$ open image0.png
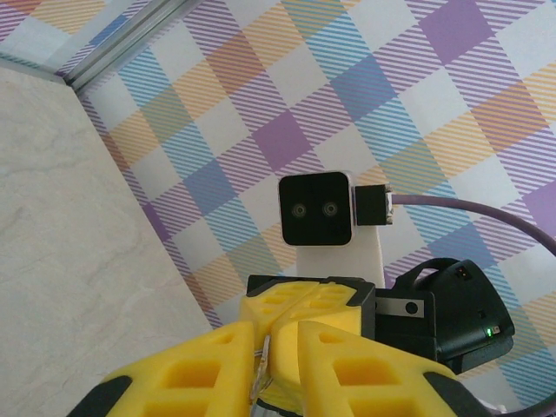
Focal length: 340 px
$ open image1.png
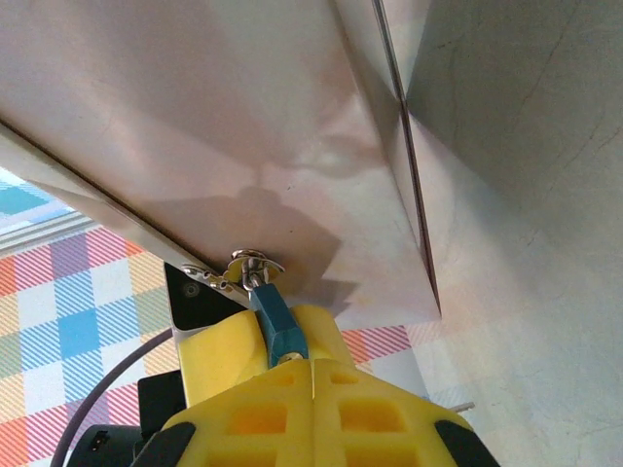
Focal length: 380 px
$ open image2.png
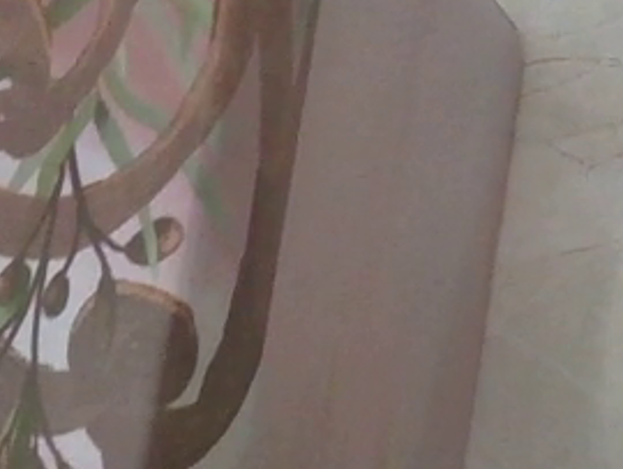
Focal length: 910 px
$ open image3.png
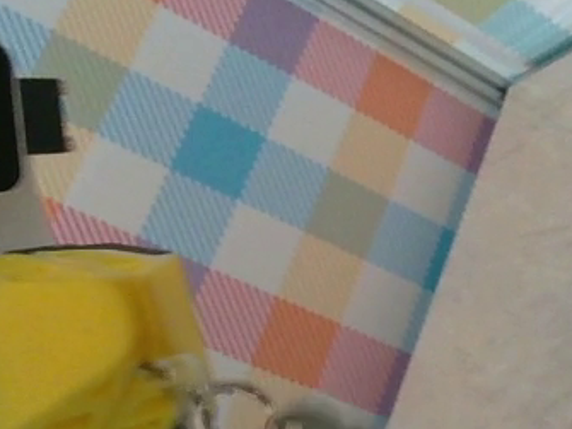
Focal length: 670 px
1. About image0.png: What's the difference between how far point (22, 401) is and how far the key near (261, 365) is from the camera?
223 millimetres.
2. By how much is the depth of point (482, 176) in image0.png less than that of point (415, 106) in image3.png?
308 millimetres.
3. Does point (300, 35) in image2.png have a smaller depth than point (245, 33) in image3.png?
Yes.
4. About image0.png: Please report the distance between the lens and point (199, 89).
679 millimetres.
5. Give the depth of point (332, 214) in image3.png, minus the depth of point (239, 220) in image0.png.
160 millimetres.
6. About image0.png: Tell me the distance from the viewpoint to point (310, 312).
122 millimetres.
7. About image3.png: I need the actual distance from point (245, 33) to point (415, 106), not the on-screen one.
241 millimetres.
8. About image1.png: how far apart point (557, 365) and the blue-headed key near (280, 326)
166 millimetres.
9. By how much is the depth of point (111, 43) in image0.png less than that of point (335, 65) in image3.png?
222 millimetres.
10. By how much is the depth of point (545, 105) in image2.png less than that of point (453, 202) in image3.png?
746 millimetres.
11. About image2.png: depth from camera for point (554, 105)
154 millimetres.
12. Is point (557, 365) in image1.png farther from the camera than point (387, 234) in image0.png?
No.
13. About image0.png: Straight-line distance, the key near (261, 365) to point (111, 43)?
746 millimetres.
